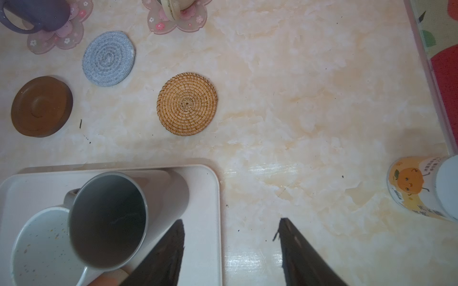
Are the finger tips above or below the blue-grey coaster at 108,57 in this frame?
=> The finger tips appear below the blue-grey coaster at 108,57 in the frame.
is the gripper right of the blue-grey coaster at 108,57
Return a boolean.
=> True
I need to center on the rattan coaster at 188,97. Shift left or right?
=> Left, judging by the image.
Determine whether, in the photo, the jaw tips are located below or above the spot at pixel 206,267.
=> The jaw tips appear above the spot at pixel 206,267 in the photo.
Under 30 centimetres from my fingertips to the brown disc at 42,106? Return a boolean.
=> False
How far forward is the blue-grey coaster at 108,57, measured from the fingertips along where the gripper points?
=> 27.9 centimetres more.
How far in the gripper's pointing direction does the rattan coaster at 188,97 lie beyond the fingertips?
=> 22.0 centimetres from the fingertips.
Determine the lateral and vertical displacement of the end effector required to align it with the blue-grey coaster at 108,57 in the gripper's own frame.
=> It's 23.0 centimetres left and 7.6 centimetres up in the gripper's frame.
